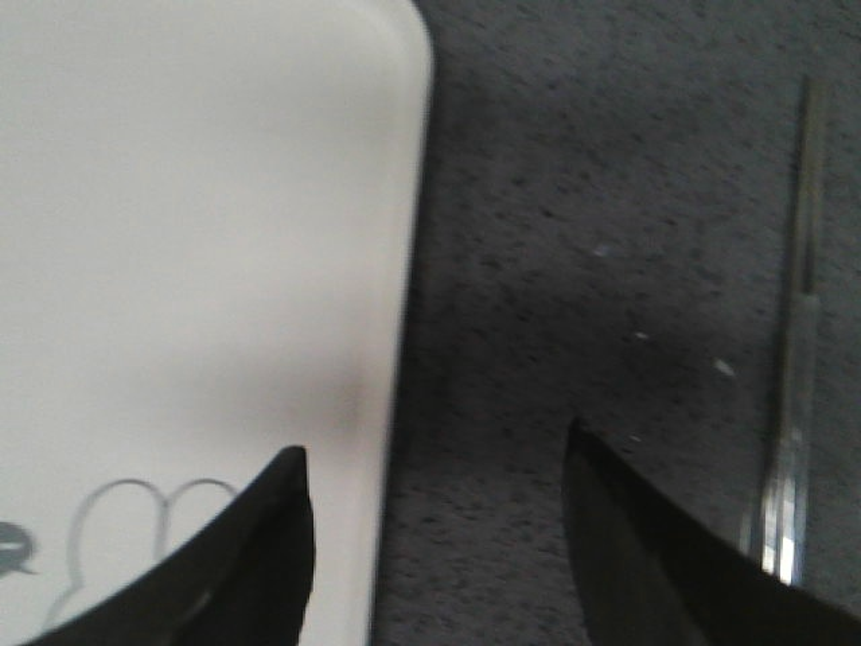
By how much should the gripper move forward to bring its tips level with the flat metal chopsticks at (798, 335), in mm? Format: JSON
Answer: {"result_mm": 108}
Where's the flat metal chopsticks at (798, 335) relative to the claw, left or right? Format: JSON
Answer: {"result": "right"}
